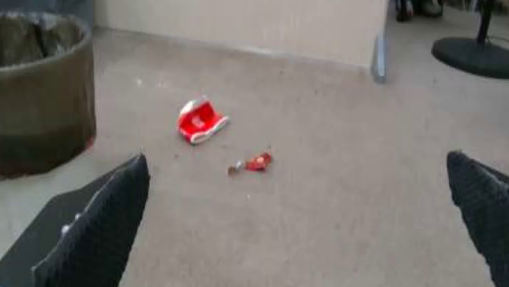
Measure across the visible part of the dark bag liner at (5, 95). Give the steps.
Actual size ≈ 26.3 cm
Edge pixels: (5, 13), (5, 177)
Size in pixels = 177 - 13 = 164 px
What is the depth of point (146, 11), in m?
1.541
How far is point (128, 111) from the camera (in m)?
1.032
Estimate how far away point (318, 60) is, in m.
1.507
